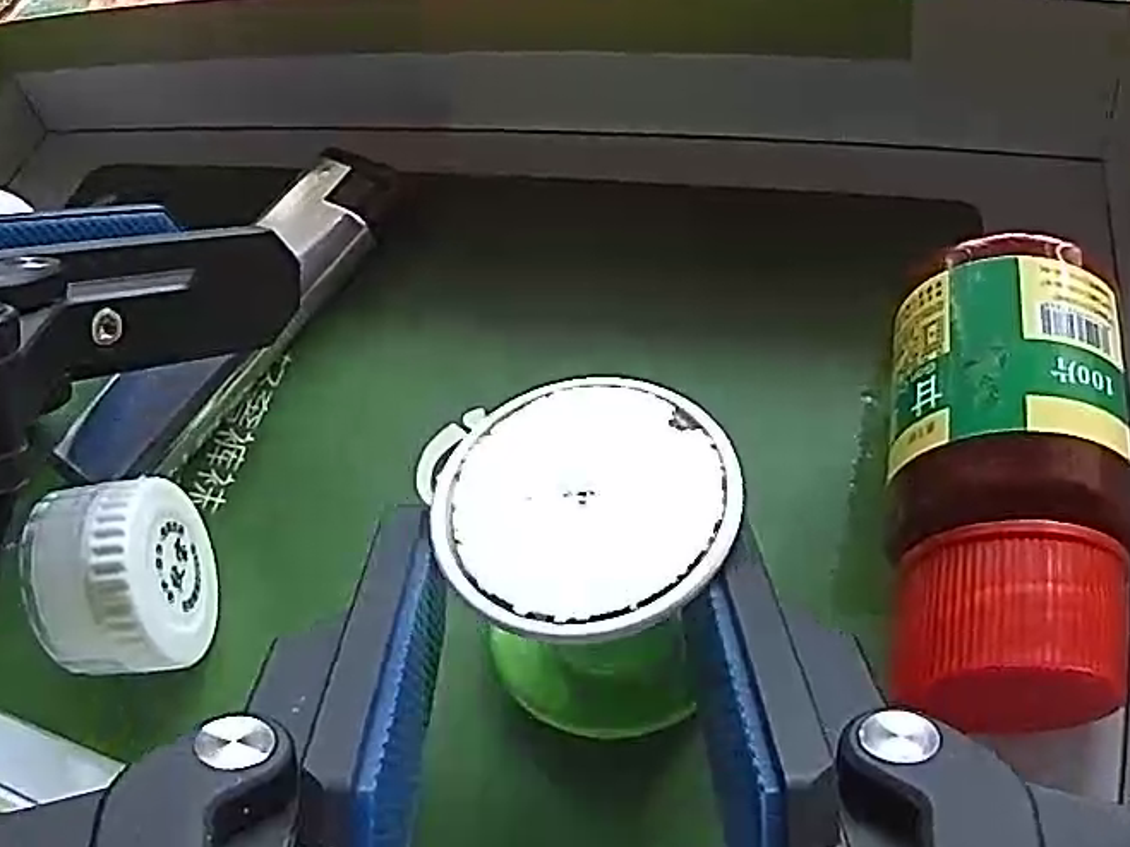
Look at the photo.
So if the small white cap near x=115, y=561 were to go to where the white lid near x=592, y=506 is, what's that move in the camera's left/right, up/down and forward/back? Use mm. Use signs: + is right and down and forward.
+61, -12, -13

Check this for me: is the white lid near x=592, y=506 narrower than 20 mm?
No

